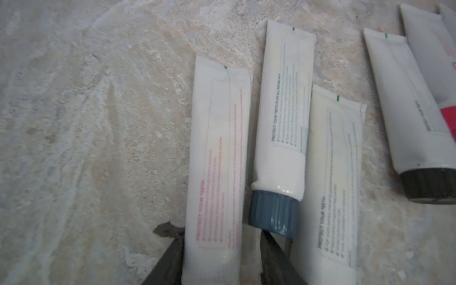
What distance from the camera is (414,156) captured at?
0.116 metres

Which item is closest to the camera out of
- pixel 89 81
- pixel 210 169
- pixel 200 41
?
pixel 210 169

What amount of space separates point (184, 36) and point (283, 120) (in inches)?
4.28

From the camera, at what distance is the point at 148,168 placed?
108mm

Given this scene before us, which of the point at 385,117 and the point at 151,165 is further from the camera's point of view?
the point at 385,117

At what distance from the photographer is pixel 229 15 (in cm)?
15.1

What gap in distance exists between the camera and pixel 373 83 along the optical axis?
0.148 metres

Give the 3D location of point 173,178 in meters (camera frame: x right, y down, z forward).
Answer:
(-0.035, 0.022, 0.108)

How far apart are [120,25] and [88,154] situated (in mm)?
105

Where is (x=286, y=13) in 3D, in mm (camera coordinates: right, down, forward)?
(61, -120, 160)

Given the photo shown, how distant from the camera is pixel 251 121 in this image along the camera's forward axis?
12.4cm

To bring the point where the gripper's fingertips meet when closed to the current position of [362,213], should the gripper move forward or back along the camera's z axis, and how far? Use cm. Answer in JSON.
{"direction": "forward", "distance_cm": 2.0}

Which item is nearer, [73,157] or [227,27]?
[73,157]

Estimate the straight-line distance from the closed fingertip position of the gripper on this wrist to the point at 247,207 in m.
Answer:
0.021

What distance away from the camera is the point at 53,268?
0.290ft

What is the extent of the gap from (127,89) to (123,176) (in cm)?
6.1

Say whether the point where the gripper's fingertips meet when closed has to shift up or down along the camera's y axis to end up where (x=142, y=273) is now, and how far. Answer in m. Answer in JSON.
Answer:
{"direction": "down", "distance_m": 0.021}

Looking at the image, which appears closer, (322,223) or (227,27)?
(322,223)

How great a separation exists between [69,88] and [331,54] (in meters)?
0.222

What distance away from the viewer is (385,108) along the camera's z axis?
137 millimetres

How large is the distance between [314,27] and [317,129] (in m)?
0.109

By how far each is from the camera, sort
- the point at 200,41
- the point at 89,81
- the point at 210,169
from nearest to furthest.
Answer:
1. the point at 210,169
2. the point at 89,81
3. the point at 200,41

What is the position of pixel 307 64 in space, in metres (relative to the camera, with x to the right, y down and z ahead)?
(0.065, -0.059, 0.128)

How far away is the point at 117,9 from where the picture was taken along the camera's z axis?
0.458 ft

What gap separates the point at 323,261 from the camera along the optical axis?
0.087m

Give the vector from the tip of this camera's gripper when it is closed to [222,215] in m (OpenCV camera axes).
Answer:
(-0.002, -0.015, -0.012)

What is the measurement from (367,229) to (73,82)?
9.21 inches
